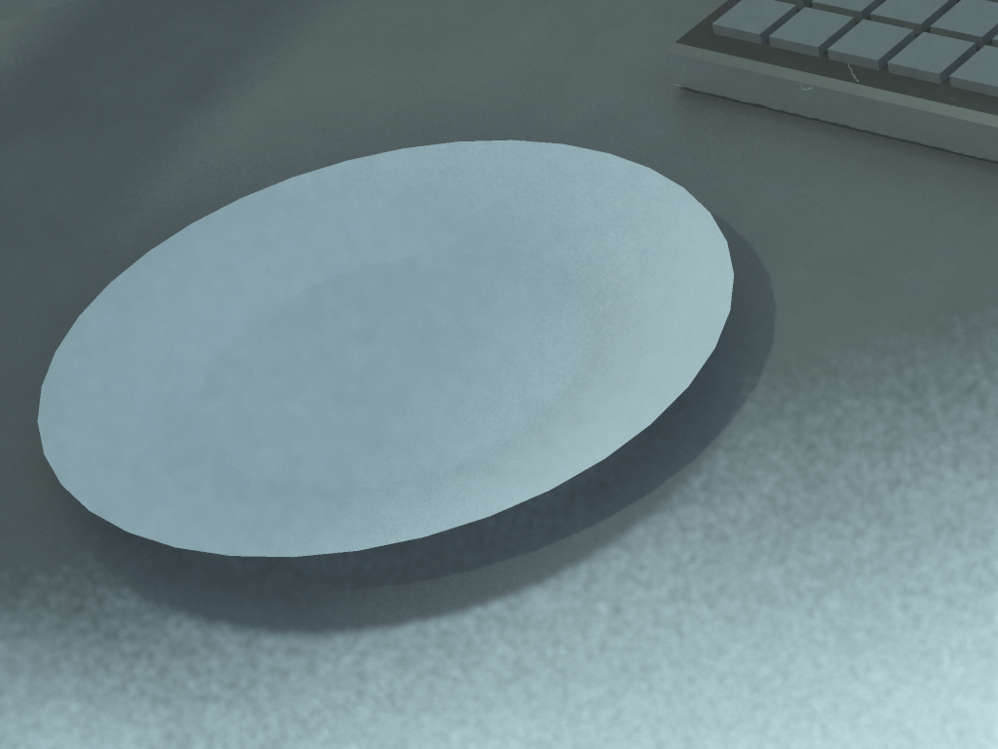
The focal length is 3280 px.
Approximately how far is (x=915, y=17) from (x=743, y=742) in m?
0.258

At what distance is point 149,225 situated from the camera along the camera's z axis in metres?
0.876

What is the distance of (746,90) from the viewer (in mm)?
855

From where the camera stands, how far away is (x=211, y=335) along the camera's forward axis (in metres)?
0.812

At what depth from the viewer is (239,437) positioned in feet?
2.547

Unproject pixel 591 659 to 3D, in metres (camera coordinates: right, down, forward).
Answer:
(0.019, 0.060, 0.687)

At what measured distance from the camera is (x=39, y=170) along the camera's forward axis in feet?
2.999

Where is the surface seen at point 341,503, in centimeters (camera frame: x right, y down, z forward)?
(-3.5, 2.9, 73.4)

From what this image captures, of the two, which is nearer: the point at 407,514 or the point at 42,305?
the point at 407,514

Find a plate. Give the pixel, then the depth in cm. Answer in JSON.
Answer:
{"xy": [385, 348], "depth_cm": 79.4}

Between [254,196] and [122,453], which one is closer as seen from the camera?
[122,453]

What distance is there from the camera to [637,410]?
734mm

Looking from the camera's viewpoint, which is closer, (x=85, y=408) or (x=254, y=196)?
(x=85, y=408)

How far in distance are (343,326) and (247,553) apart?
4.02 inches

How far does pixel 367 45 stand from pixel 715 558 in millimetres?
276

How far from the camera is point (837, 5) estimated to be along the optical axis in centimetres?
85.8

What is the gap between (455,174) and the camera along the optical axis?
33.02 inches

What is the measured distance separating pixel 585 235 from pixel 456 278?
0.034 meters
